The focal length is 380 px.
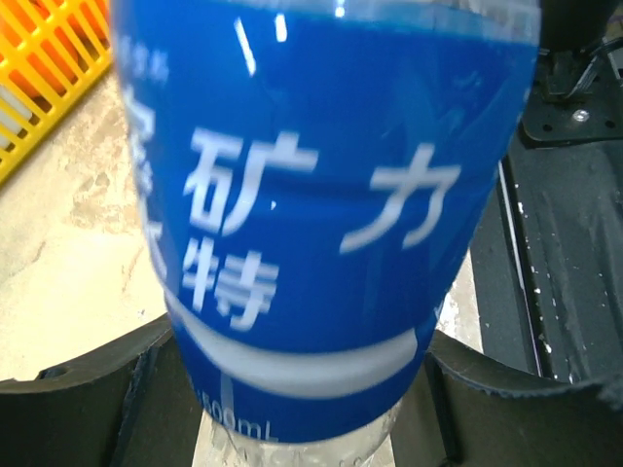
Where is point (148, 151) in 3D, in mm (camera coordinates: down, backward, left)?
(-12, -52, 23)

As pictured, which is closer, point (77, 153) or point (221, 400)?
point (221, 400)

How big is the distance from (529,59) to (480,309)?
0.676 ft

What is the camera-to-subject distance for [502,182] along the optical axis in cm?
26.5

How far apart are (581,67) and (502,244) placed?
0.151m

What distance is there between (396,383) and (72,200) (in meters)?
0.311

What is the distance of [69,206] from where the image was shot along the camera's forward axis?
0.970ft

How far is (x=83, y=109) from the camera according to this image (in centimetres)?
33.3

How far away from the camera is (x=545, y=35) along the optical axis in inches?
10.48

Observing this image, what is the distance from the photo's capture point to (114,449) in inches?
2.78

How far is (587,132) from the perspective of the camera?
0.259 metres

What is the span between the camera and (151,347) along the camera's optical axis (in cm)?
8.8

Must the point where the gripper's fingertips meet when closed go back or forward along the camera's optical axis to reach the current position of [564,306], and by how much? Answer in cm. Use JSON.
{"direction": "forward", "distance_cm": 7.5}

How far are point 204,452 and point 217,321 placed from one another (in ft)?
0.657

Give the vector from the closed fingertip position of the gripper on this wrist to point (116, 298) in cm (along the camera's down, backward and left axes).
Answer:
(1.8, -11.3, 13.2)

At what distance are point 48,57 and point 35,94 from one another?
3.1cm

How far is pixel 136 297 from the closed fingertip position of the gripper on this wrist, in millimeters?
163

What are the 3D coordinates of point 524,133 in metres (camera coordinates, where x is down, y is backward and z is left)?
(-0.073, -0.265, -0.146)

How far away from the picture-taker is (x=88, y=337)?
253 millimetres

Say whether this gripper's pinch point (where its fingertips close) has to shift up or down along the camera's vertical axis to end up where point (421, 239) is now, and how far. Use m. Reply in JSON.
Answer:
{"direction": "up", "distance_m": 0.024}

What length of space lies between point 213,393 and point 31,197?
31.7cm

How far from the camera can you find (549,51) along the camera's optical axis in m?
0.277

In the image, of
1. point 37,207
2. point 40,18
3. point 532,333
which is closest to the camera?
point 532,333

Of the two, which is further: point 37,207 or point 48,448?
point 37,207

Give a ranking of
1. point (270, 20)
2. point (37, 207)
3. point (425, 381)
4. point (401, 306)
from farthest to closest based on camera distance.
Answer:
point (37, 207)
point (425, 381)
point (401, 306)
point (270, 20)

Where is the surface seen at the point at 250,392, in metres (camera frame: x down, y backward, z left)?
(0.028, -0.068, 0.012)

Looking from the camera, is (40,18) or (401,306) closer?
(401,306)
